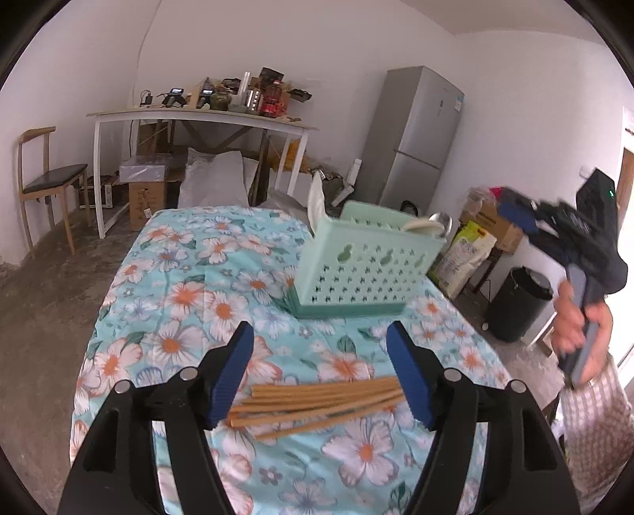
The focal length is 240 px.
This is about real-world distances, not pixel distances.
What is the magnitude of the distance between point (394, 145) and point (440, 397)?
7.013 ft

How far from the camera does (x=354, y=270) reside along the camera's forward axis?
0.278 metres

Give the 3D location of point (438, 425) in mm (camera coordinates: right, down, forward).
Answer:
(37, 49, 57)

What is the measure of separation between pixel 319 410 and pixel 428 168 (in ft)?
7.447

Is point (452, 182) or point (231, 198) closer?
point (231, 198)

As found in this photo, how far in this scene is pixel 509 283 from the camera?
113.8 centimetres

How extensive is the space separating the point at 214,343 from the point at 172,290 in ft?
0.314

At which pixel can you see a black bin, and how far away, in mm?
(519, 305), 1049 mm

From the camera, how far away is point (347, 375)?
23.2 cm

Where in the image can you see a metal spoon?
[442,221]

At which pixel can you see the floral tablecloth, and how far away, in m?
[190, 301], 0.242 m

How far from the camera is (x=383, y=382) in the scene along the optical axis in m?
0.235

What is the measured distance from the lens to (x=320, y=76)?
68.15 inches

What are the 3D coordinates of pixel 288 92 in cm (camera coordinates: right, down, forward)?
(-23.3, -143.5, 162.4)

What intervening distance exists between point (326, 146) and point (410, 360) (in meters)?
2.371

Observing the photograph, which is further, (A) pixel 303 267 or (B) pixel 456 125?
(B) pixel 456 125

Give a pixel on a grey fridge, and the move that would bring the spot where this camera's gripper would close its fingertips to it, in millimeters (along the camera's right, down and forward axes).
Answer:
(416, 143), offset (853, -1095, 1641)

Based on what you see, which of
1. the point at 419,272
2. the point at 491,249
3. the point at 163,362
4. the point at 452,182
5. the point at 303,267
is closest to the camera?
the point at 163,362

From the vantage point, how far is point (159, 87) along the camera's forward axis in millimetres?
1378

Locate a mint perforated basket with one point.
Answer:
[365,273]

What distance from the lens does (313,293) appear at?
28.4 cm

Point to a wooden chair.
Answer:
[48, 182]

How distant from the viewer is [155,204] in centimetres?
111.4
